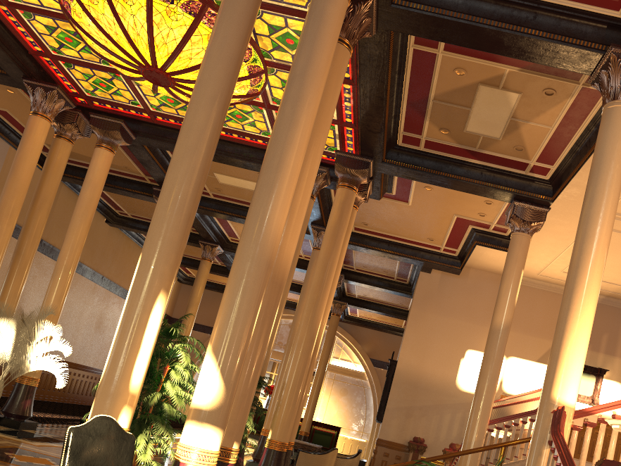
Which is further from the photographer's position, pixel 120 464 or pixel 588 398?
pixel 588 398

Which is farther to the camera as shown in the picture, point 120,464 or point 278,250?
point 278,250

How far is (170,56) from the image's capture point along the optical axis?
360 inches

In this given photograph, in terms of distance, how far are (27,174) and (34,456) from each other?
524cm

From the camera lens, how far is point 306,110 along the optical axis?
595cm

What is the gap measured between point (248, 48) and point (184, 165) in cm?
379

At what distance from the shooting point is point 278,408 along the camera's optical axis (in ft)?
32.0

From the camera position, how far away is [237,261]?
5539mm

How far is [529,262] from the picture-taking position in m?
14.6

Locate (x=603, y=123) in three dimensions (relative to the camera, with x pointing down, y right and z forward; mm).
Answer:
(-1173, 3119, 6623)

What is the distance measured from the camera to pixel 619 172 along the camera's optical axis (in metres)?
6.34

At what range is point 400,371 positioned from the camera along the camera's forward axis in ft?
50.9

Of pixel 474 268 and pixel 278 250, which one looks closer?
pixel 278 250

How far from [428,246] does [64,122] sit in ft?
27.2

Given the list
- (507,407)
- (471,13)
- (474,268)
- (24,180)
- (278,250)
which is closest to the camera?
(278,250)

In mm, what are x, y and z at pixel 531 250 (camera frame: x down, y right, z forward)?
(358, 5050, 13821)

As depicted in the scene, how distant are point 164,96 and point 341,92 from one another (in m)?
3.55

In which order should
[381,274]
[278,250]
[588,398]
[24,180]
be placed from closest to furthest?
[278,250]
[24,180]
[588,398]
[381,274]

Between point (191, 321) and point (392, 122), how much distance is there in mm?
11114

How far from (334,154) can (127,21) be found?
166 inches

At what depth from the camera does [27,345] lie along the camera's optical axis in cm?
1095

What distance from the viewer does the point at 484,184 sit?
10546 mm

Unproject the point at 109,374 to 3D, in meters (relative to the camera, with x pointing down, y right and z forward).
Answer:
(1.21, -1.71, 5.30)
